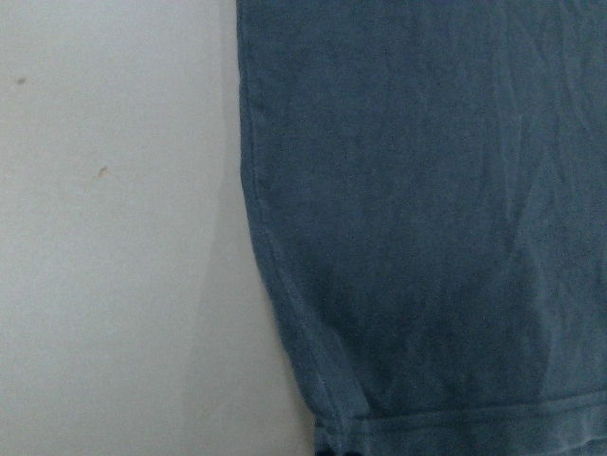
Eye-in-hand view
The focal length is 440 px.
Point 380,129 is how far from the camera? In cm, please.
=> 21.5 centimeters
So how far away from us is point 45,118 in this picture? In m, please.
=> 0.170 meters
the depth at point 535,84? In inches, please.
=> 9.7 inches
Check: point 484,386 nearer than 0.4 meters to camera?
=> Yes
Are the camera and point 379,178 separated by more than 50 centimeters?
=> No
